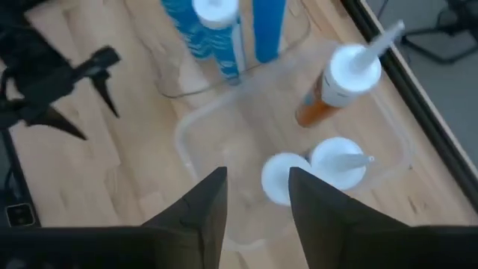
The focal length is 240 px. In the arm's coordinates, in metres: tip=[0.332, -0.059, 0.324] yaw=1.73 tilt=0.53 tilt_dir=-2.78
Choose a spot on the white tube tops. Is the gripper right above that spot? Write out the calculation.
White tube tops: pixel (340, 161)
Where the gripper would land: (265, 174)
Gap right in the image ≈ 0.067 m
Gap up in the image ≈ 0.012 m
Image right, in the arm's axes = (cos(yaw), sin(yaw)) = (cos(1.73), sin(1.73)) = (-0.159, 0.987)
Image up, in the arm's axes = (-sin(yaw), cos(yaw)) = (-0.987, -0.159)
Move = gap right · image right + gap up · image up = 0.067 · (-0.159, 0.987) + 0.012 · (-0.987, -0.159) = (-0.022, 0.064) m
New position = tip + move = (0.332, -0.059) + (-0.022, 0.064) = (0.310, 0.005) m
Distance to move = √((-0.022)² + 0.064²) = 0.068 m
Lined up (within 0.02 m)? 0.068 ≥ 0.02, so no
